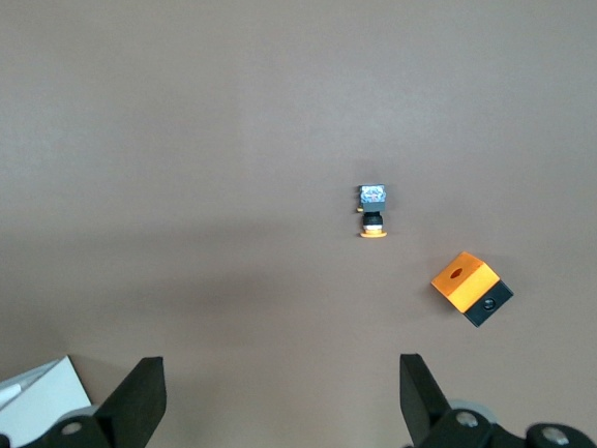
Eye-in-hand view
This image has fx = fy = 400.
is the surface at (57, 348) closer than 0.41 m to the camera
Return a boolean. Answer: False
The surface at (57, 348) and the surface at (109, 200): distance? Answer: Looks like 0.255 m.
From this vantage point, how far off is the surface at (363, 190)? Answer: I'd say 0.577 m.
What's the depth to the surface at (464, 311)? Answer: Roughly 0.549 m.
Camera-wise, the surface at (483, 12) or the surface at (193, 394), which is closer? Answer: The surface at (483, 12) is closer.
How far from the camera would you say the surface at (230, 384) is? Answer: I'd say 0.651 m.
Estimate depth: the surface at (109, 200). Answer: I'd estimate 0.605 m.
